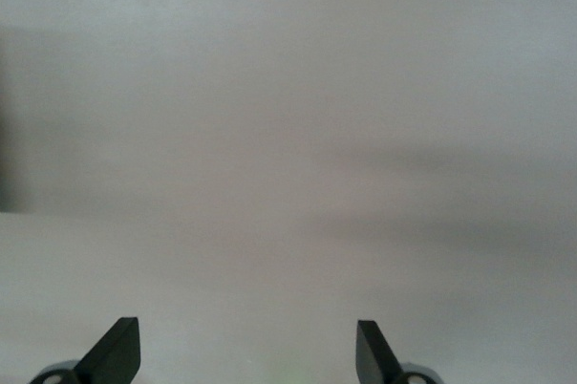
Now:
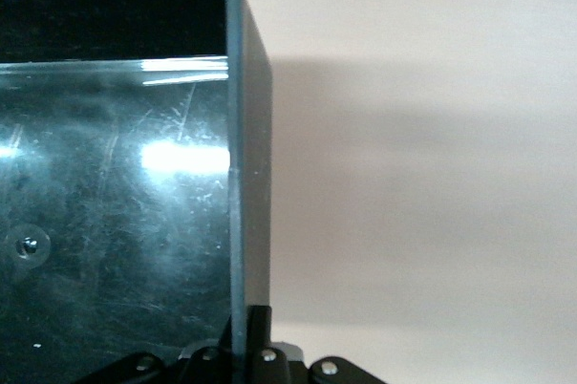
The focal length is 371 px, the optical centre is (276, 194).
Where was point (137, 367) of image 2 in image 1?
on the gripper
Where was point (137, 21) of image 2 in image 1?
out of view
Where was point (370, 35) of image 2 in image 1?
out of view
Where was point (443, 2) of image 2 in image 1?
out of view
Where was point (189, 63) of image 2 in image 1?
out of view
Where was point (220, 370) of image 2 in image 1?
on the gripper
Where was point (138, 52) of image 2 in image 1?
out of view
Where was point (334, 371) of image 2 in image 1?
on the gripper
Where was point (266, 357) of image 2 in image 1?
on the gripper
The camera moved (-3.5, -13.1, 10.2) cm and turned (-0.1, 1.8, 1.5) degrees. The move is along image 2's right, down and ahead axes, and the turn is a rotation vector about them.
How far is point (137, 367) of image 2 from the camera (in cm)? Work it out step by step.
Match in image 1: it moves with the camera, so can't triangulate
Estimated depth ≈ 10.8 cm
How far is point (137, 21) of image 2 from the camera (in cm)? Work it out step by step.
Match in image 1: out of view, so can't triangulate
Estimated depth ≈ 16.9 cm
